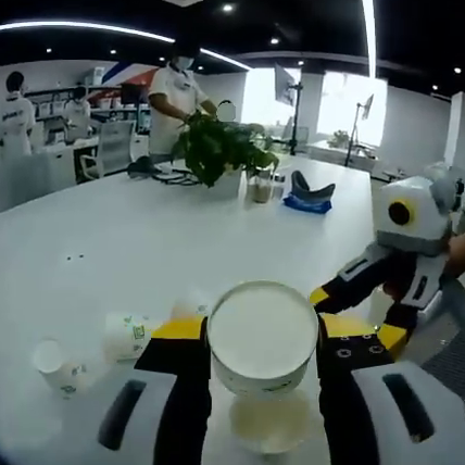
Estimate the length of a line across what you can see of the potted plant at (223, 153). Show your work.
Physical size: about 37.5 cm
Opposite edges: (176, 143), (275, 165)
Size in pixels = sqrt((275 - 176)^2 + (165 - 143)^2) = 101 px
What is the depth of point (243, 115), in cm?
566.5
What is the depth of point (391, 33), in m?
2.56
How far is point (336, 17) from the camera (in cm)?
275.6
